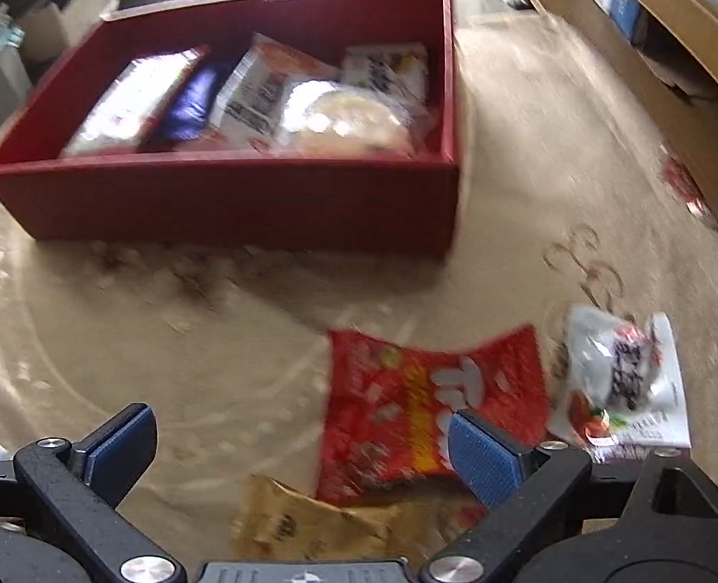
Tell me how far into the scene the gold packet sits, measured from the camera. (Use "null" if it's out of view.)
Answer: 19.8 cm
Camera-to-spot at pixel (257, 318) range?
Answer: 26.2 cm
Locate a white packet and estimate the distance from the camera (centimeters). (Use "null" if it's out of view.)
Answer: (622, 376), 20.8 cm
How far from the spot at pixel (273, 130) is the spot at pixel (124, 203)?
Answer: 10.1 cm
Say the depth of the red snack packet at (412, 404). (Use "null" if it's out of view.)
Answer: 21.1 cm
